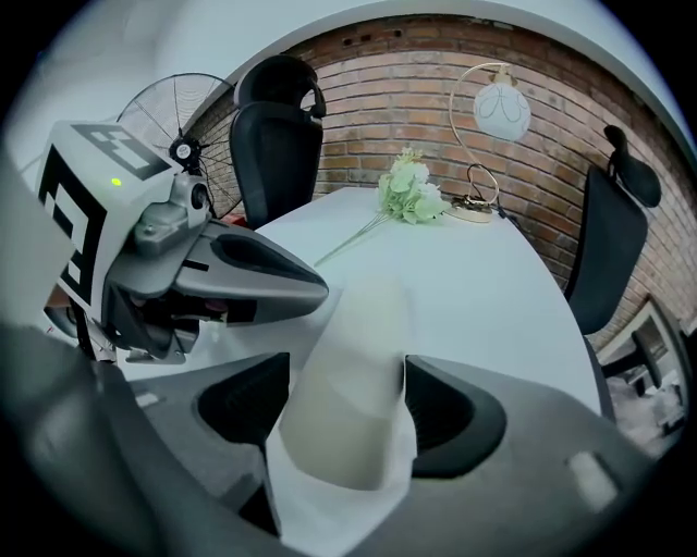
How long would a straight line from the case at pixel <349, 380> to the spot at <448, 233> be?
=> 31cm
depth of the case at pixel <349, 380>
=> 11cm
What is the depth value of the spot at <319, 325>?
=> 15cm
Depth-wise, the spot at <423, 395> or the spot at <448, 233>: which comes first?
=> The spot at <423, 395>
